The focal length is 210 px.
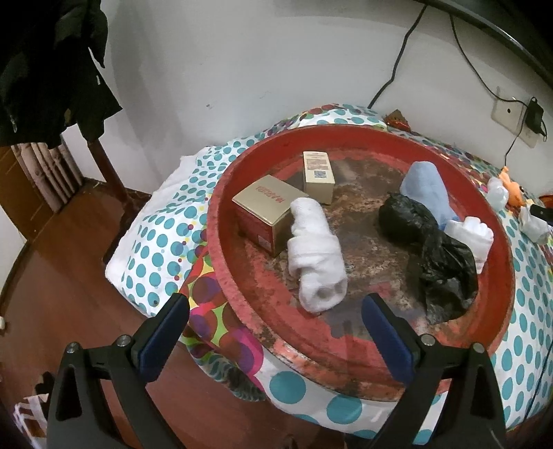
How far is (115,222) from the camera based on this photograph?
3.664 feet

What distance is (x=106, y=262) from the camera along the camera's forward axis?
373 mm

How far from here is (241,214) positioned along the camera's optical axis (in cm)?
17.0

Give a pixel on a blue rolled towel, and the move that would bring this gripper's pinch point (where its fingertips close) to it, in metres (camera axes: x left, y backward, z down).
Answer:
(424, 190), offset (-0.161, -0.055, -0.083)

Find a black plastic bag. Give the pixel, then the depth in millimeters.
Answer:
(424,241), 142 millimeters

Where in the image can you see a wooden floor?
[69,276]

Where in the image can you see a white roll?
[470, 238]

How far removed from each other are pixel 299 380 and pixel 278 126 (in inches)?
20.10

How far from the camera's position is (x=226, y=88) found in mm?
467

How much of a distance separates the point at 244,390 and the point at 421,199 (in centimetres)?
49.4

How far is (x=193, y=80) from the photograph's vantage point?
1.541 feet

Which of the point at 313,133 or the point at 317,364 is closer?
the point at 317,364

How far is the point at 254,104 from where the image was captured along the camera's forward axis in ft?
1.587

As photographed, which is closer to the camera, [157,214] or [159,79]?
[157,214]

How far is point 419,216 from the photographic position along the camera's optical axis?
0.155m

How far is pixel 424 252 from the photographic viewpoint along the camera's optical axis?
137mm

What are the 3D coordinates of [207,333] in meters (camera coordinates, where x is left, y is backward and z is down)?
(0.052, -0.145, 0.076)

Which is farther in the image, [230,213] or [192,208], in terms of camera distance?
[192,208]

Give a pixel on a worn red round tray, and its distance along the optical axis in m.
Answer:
(221, 221), 0.166 m

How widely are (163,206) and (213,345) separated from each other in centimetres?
41.0

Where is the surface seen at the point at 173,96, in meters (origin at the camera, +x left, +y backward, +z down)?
(0.337, -0.533, -0.455)

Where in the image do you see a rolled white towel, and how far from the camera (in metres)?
[314, 256], 0.126 metres

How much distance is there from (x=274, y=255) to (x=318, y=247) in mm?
56
